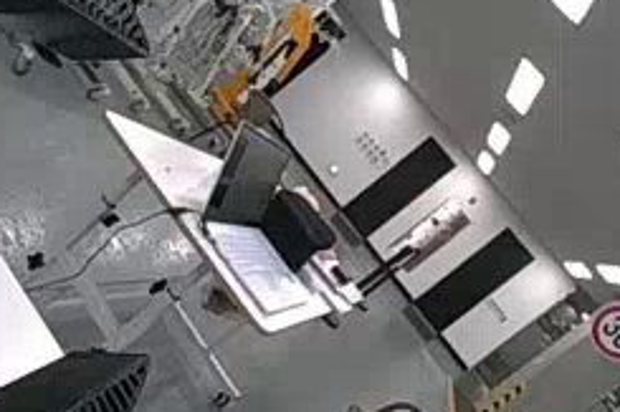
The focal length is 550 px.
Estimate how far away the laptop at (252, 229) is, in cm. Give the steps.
Physical span ≈ 39.2 cm
Edges: (238, 128), (264, 308)
Span in the image = √((264 - 238)² + (308 - 128)²) = 182 px
Distance = focal length · physical span / span in the image = 550 · 39.2 / 182 = 118.5 cm
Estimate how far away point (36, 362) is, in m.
0.423
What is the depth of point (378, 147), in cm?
839.4
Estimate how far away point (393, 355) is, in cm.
604.5
